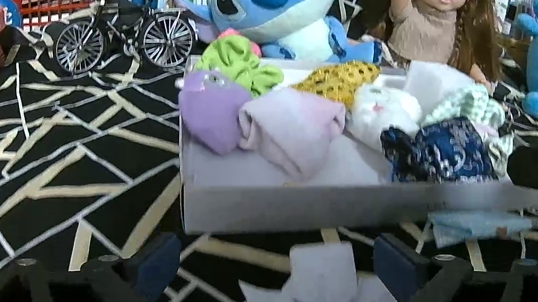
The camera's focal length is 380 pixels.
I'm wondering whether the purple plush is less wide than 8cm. yes
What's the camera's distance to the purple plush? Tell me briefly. The camera is 25.5cm from the purple plush.
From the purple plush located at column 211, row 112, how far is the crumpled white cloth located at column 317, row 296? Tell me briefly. Just about 14.1cm.
